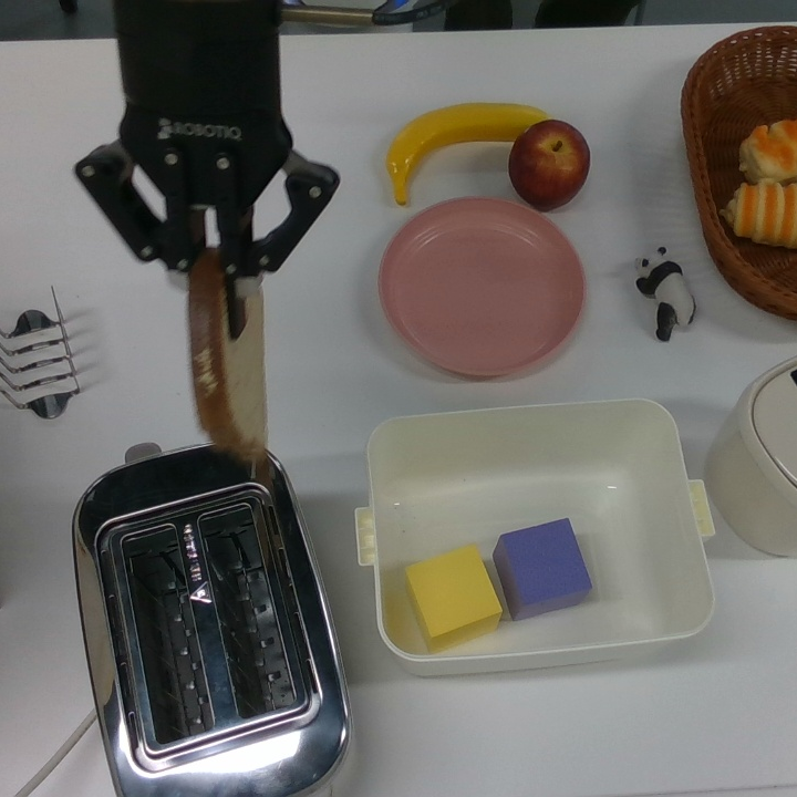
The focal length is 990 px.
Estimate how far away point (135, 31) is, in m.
0.432
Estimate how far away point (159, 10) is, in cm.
42.9
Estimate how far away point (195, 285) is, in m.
0.519
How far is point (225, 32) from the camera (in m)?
0.430
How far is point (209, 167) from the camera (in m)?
0.483
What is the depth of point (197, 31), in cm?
42.5
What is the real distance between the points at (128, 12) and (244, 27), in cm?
5.0
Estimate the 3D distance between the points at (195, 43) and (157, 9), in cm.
2.4
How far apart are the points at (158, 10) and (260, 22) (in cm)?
4.4
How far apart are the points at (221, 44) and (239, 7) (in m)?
0.038
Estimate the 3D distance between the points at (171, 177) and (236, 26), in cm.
8.5
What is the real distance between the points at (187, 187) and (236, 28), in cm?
8.9
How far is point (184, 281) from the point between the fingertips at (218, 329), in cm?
3.5
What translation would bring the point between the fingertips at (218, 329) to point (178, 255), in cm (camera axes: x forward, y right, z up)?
-3.5, -1.3, 3.6
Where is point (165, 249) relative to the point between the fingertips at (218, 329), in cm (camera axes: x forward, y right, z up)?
-3.0, -2.1, 3.9
